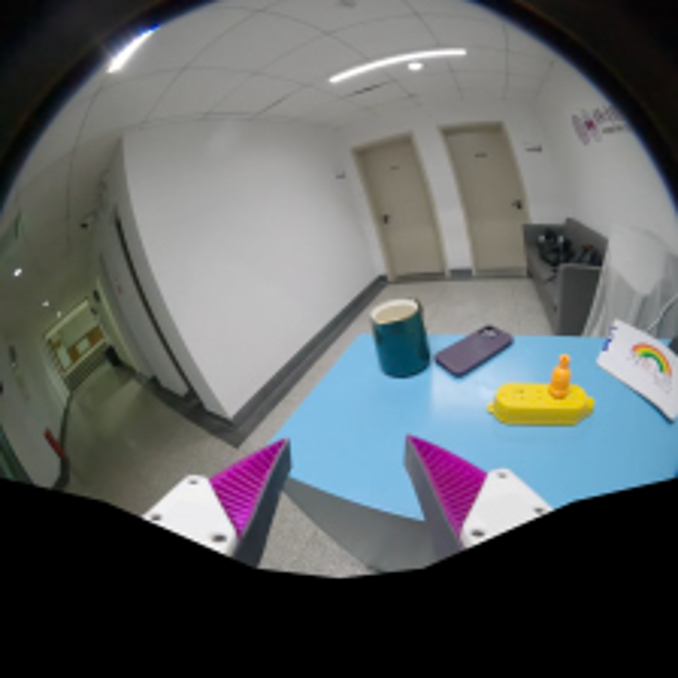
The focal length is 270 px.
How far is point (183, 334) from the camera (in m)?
1.541
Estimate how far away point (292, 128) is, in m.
2.277
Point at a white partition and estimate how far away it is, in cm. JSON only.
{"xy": [213, 258], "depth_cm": 171.2}
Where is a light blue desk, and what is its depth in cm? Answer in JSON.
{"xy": [455, 425], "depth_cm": 34.0}
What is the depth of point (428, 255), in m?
3.519
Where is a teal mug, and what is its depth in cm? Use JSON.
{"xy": [398, 334], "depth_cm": 43.3}
